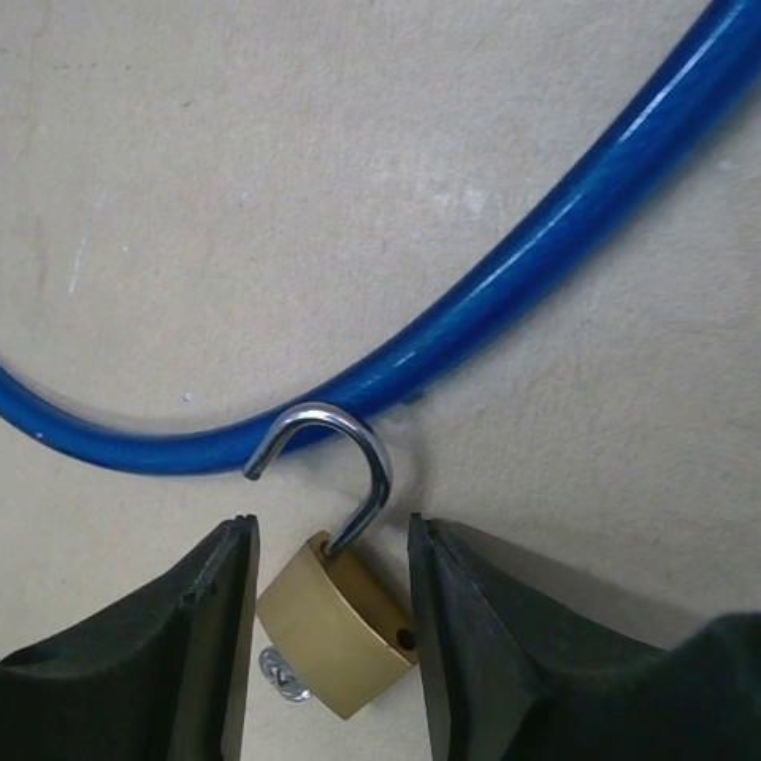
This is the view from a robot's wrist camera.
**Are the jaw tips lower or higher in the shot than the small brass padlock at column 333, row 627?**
higher

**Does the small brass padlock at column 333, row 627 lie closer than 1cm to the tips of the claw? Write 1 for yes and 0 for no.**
0

